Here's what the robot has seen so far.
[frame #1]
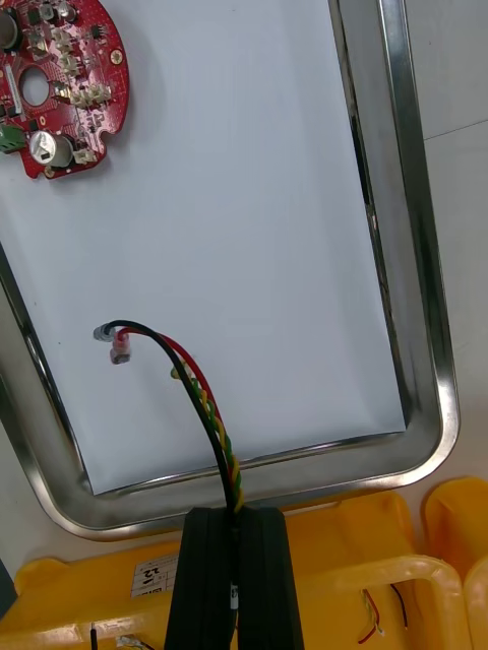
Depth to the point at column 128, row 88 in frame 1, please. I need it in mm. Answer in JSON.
{"result_mm": 198}
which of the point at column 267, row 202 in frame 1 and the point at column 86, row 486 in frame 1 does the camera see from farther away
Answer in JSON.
{"result": "point at column 86, row 486 in frame 1"}
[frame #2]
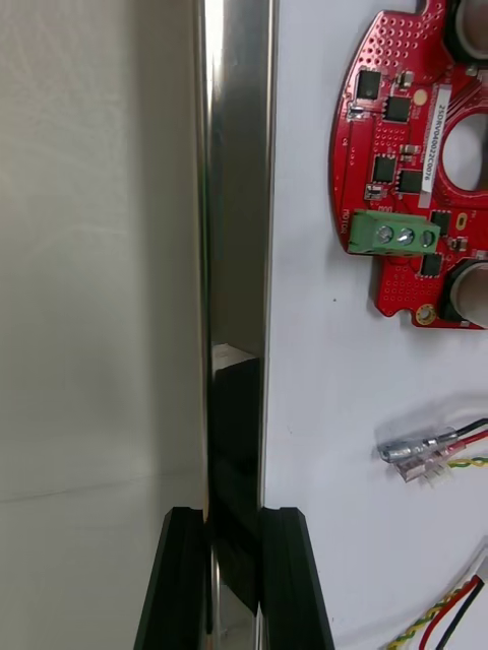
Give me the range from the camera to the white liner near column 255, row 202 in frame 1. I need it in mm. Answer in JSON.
{"result_mm": 225}
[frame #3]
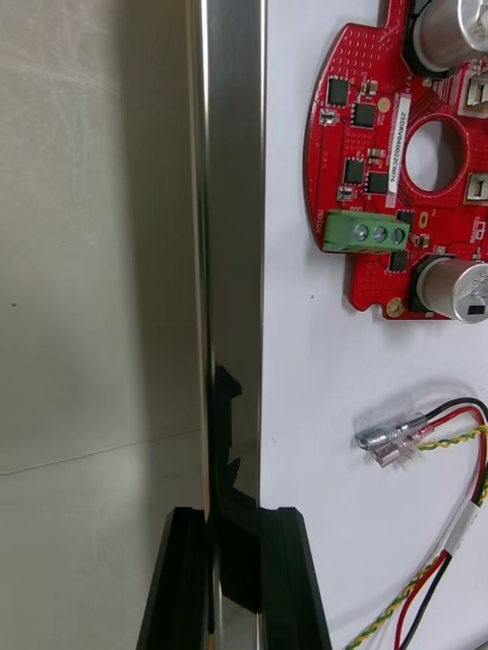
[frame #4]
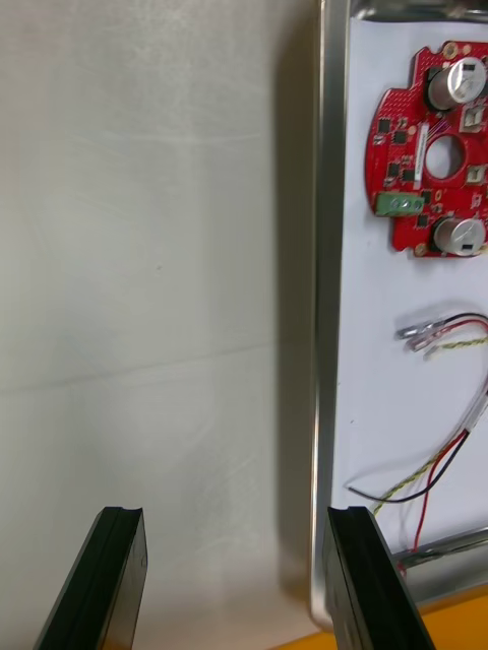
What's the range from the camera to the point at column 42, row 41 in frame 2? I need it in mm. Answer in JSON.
{"result_mm": 84}
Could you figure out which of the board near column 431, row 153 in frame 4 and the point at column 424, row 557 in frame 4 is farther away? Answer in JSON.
{"result": "point at column 424, row 557 in frame 4"}
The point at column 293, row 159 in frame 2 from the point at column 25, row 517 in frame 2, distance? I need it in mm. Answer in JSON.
{"result_mm": 127}
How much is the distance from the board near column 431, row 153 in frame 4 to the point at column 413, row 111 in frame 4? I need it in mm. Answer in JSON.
{"result_mm": 22}
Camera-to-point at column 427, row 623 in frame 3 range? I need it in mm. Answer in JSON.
{"result_mm": 205}
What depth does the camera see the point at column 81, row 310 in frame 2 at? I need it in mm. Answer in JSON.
{"result_mm": 103}
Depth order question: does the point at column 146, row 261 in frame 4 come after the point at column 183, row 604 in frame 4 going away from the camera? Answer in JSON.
{"result": false}
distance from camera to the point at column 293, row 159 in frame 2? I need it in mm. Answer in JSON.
{"result_mm": 106}
